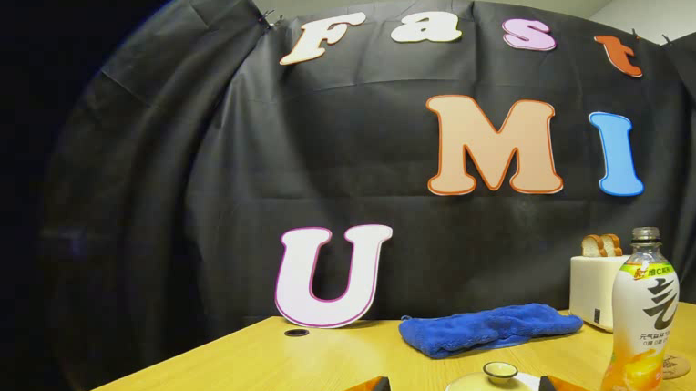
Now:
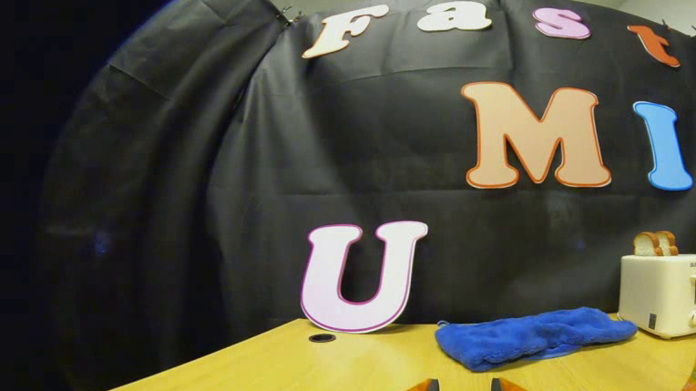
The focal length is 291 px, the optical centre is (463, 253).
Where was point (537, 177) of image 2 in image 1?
[493, 184]
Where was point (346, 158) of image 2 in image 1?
[317, 164]
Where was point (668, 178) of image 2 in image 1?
[618, 184]
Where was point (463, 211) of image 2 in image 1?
[425, 216]
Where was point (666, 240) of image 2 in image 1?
[611, 242]
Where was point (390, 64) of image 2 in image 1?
[362, 74]
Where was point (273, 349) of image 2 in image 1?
[250, 344]
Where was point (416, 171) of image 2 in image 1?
[382, 178]
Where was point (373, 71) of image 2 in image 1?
[345, 81]
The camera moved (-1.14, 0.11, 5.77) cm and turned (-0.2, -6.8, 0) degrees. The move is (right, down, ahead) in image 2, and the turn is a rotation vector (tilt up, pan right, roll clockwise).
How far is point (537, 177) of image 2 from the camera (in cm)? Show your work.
In image 1: (493, 184)
Lens distortion: too large to triangulate
Depth by eye ≈ 62.0 cm
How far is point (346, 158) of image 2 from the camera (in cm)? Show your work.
In image 1: (317, 164)
Lens distortion: too large to triangulate
Depth by eye ≈ 61.9 cm
